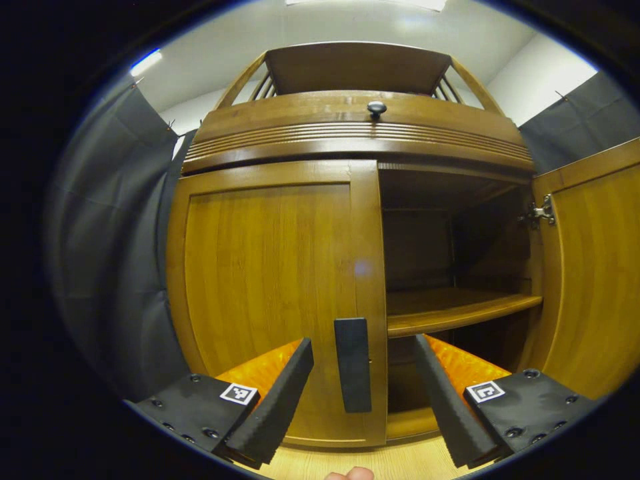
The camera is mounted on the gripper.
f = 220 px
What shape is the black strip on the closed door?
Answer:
A tall, narrow rectangle
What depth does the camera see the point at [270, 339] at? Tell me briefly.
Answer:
About 21.7 cm.
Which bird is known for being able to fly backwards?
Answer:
The hummingbird
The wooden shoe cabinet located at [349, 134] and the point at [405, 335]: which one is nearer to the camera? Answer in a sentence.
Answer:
The point at [405, 335] is in front.
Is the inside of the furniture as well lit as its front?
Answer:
No, the inside is much darker than the front.
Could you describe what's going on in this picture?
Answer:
A wooden cabinet stands in front of a two-fingered gripper, with its left door closed and its right door swung open to show a mostly empty interior. Dark fabric hangs around the sides, and a fingertip pokes in at the bottom edge.
